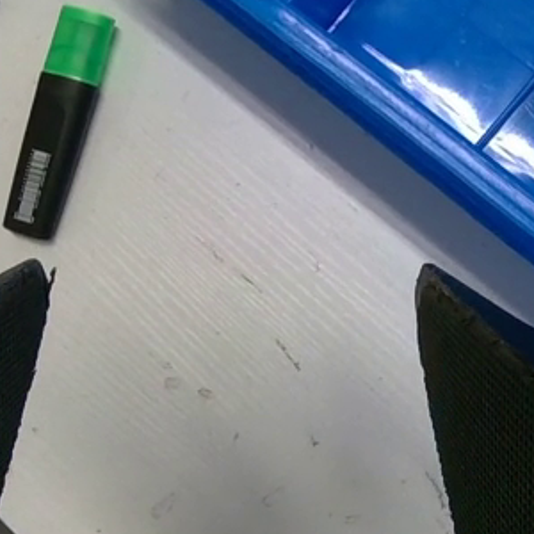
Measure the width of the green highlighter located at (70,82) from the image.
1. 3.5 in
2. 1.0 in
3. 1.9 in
2
